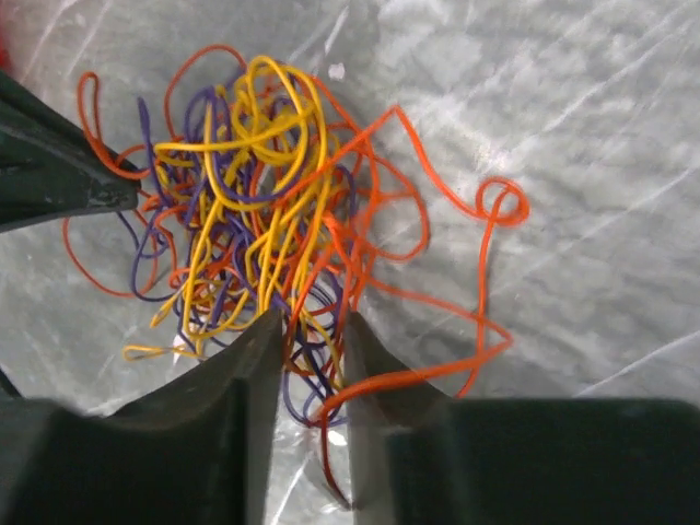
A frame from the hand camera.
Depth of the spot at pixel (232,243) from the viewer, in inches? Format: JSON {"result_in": 7}
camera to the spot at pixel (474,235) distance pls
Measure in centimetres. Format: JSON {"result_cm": 16}
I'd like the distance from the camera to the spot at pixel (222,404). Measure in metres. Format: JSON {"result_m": 0.08}
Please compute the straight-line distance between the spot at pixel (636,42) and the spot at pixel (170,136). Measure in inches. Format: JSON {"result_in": 7}
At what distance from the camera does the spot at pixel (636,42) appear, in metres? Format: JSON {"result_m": 0.14}
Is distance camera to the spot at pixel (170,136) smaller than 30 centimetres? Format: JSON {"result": true}
